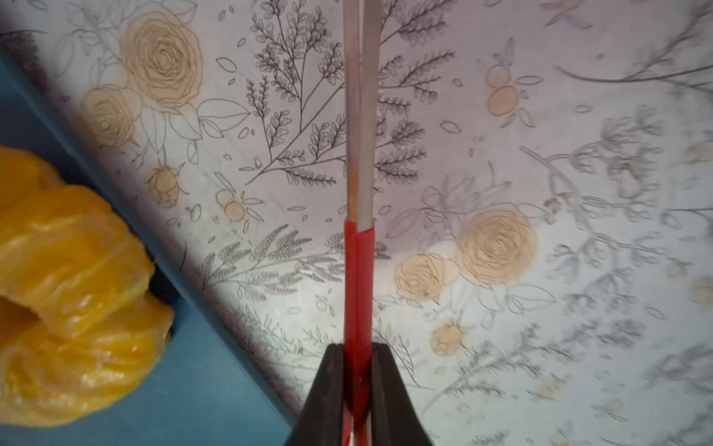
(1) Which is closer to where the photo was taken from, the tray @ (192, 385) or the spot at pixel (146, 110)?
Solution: spot at pixel (146, 110)
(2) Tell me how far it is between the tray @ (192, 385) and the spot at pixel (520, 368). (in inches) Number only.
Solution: 7.8
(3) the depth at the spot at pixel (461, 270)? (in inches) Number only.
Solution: 5.2
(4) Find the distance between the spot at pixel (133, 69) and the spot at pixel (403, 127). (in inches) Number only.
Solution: 5.1
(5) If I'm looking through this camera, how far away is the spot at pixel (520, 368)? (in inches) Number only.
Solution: 5.7
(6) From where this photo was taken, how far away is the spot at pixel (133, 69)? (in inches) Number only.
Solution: 4.6
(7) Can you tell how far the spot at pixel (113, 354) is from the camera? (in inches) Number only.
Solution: 4.4
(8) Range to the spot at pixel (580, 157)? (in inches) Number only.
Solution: 4.6
